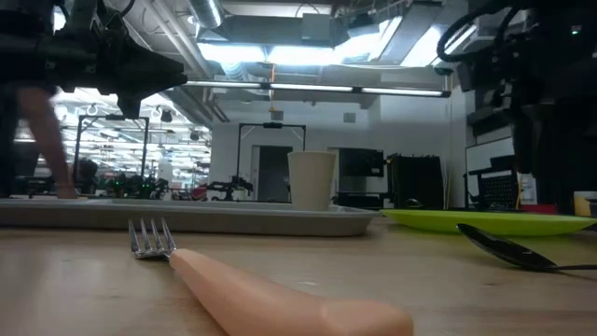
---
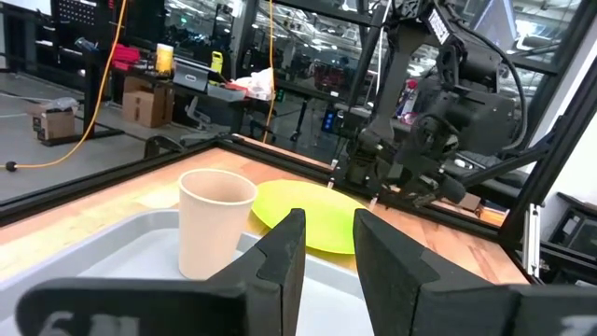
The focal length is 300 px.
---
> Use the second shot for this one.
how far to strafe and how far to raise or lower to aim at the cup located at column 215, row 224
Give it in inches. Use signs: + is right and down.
[-3.7, 3.8]
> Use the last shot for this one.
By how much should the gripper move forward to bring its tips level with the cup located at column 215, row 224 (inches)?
6.4
